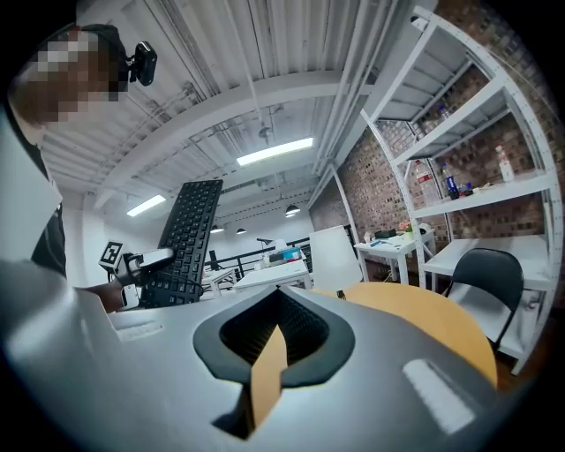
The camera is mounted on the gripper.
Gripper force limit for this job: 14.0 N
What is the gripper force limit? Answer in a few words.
14.0 N
Let me know whether the keyboard located at (185, 238) is farther from the camera than 0.5 m. (yes/no)
no
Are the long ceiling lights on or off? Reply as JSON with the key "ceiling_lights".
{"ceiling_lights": "on"}
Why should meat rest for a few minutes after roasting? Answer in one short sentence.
Resting helps the meat keep its juices when it is sliced.
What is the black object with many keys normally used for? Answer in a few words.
Typing on a computer
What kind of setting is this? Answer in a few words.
An indoor workspace or lab
